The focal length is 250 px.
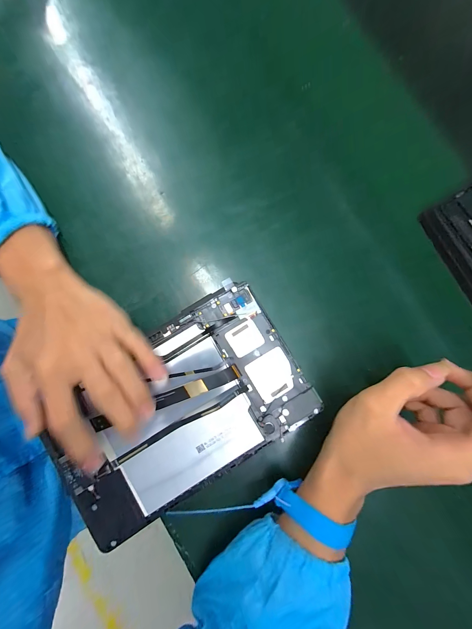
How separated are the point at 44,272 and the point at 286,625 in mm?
353

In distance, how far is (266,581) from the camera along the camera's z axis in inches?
8.10

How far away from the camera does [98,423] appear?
0.238 metres

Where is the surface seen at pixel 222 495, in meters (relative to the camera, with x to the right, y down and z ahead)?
(-0.015, 0.188, 0.263)

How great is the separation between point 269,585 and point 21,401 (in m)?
0.254

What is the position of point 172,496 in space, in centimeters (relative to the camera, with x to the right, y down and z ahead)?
(-6.2, 17.1, 23.6)

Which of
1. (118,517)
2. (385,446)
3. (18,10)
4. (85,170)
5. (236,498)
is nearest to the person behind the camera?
(385,446)

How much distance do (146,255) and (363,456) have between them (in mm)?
283

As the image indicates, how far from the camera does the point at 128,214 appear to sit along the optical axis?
0.930 ft

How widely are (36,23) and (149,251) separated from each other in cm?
41.2

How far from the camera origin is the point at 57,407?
0.182 meters

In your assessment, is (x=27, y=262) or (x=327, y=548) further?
(x=27, y=262)

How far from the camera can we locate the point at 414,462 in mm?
185

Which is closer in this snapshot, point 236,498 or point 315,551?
point 315,551

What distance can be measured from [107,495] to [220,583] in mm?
126

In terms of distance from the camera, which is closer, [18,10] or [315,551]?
[315,551]

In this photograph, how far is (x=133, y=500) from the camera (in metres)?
0.233

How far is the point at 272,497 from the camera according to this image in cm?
24.1

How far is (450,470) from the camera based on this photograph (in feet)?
0.572

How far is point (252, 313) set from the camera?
0.256 m

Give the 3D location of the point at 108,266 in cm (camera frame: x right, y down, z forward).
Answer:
(-14.6, -5.4, 28.0)

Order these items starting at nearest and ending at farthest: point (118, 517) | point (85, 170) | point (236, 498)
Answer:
1. point (118, 517)
2. point (236, 498)
3. point (85, 170)

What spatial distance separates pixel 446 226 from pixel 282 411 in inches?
10.86
